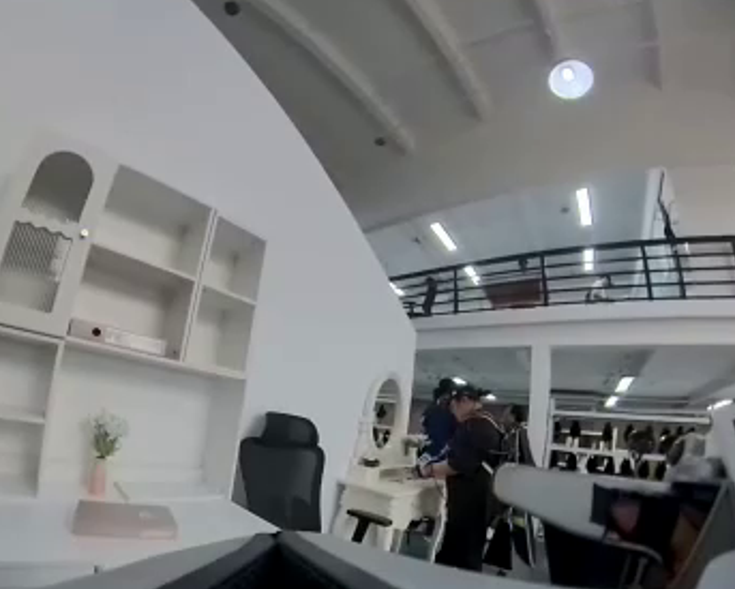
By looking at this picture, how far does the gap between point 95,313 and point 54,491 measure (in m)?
0.67

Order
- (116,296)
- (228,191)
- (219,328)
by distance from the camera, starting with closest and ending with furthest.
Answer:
(116,296) → (219,328) → (228,191)

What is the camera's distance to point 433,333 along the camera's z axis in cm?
524.4

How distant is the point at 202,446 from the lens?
1.21 metres

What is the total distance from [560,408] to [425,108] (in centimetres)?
509.7

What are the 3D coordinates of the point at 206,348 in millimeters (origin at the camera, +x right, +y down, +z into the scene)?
(-723, 225, 1326)

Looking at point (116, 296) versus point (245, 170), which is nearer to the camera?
point (116, 296)

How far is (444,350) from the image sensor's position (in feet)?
17.25

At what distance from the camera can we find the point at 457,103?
17.607 feet

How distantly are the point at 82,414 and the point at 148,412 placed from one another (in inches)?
10.75

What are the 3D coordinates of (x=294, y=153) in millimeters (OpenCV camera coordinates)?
(-442, -949, 2101)

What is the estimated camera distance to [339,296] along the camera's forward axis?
223.0 centimetres

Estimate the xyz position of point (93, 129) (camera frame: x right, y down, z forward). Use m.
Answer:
(-1.067, -0.773, 1.024)

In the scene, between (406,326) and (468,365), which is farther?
(468,365)

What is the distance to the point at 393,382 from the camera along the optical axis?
2.69m

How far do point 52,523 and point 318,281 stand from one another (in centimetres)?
181.9

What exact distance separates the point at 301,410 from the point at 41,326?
140.1 centimetres

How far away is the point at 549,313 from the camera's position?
4.45 meters

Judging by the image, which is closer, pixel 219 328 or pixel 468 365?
pixel 219 328

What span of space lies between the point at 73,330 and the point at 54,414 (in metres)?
0.38

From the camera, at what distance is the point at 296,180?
2059 mm

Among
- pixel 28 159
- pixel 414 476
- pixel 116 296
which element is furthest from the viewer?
pixel 414 476

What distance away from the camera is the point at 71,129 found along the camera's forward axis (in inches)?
37.22
